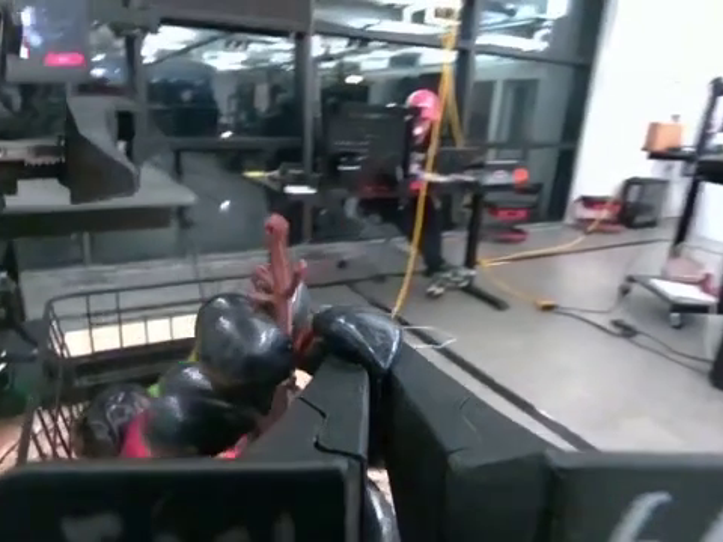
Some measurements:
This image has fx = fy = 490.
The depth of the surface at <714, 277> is 3.10 metres.
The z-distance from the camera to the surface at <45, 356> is 0.51 metres.
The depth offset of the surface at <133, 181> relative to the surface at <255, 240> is -3.40 metres.
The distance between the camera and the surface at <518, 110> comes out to 4.67 metres.
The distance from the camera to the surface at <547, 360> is 2.44 metres.
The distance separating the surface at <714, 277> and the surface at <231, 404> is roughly 3.69 metres.
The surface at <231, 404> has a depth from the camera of 0.11 metres.
